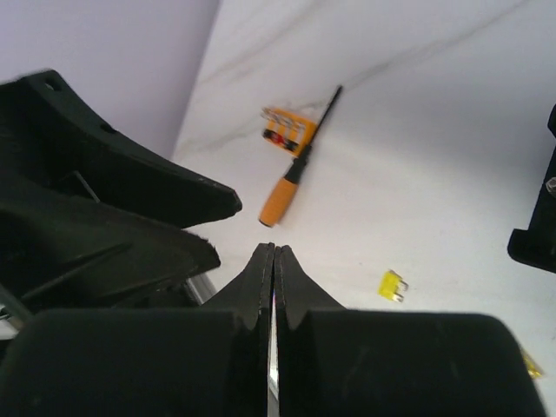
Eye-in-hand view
The spot at pixel (285, 31) — depth? Reply in plain English.
Answer:
Seen from the camera, the spot at pixel (285, 31) lies at a depth of 17.1 in.
Of the spot at pixel (529, 95) and the spot at pixel (238, 103), which one is farther from the camera? Reply in plain English.
Answer:
In this photo, of the spot at pixel (238, 103) and the spot at pixel (529, 95), the more distant one is the spot at pixel (238, 103).
If I'm looking through this camera, how far away is the spot at pixel (98, 189)? Reply in plain English.
Answer:
The camera sees the spot at pixel (98, 189) at a depth of 7.1 in.
Does the spot at pixel (338, 144) appear closer to the camera than the spot at pixel (249, 130) in this picture?
Answer:
Yes
how far away is the spot at pixel (327, 85) from the camera in this shot
Reply in plain English.
Answer:
The distance from the camera to the spot at pixel (327, 85) is 13.9 in.
Estimate the distance that separates the spot at pixel (285, 31) and the spot at pixel (529, 95). Reply in plain English.
Answer:
Measured in 3D, the distance from the spot at pixel (285, 31) to the spot at pixel (529, 95) is 12.4 in.
